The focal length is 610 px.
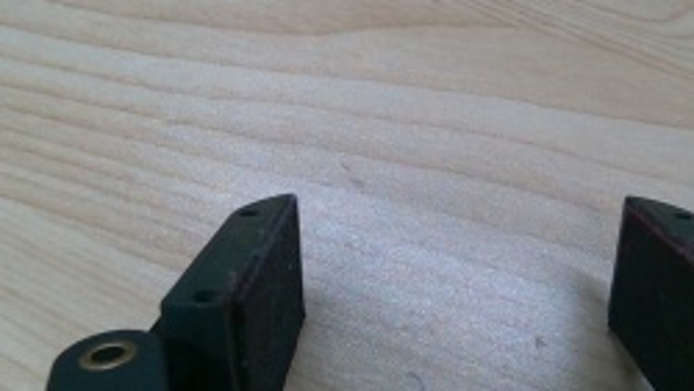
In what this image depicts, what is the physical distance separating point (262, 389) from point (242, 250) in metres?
0.017

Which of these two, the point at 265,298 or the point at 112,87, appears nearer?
the point at 265,298

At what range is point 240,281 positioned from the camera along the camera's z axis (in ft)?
0.234

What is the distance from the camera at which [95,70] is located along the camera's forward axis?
144 mm

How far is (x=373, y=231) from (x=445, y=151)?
0.95 inches

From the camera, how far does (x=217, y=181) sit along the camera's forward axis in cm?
12.6

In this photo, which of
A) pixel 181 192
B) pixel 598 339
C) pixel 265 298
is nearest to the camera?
pixel 265 298

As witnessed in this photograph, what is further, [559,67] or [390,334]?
[559,67]

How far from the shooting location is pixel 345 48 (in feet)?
0.469

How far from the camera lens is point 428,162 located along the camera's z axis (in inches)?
4.93

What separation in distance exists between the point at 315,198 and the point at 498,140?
0.041 meters

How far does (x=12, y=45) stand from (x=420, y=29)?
9.5 cm

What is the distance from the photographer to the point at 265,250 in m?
0.079

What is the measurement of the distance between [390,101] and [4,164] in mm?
81

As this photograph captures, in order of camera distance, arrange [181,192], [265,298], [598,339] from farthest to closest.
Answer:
[181,192] → [598,339] → [265,298]

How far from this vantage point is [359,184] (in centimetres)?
12.4

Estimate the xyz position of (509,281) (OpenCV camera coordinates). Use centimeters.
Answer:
(3.1, 1.6, 11.0)

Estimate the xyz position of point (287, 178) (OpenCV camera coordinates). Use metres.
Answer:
(-0.012, -0.003, 0.126)

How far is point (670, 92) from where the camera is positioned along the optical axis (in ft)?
0.429

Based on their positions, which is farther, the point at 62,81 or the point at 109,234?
the point at 62,81

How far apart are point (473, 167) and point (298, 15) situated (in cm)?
5.9

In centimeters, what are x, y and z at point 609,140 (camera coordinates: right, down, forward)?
(5.6, -1.2, 12.5)

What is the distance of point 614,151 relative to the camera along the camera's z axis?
0.406 feet
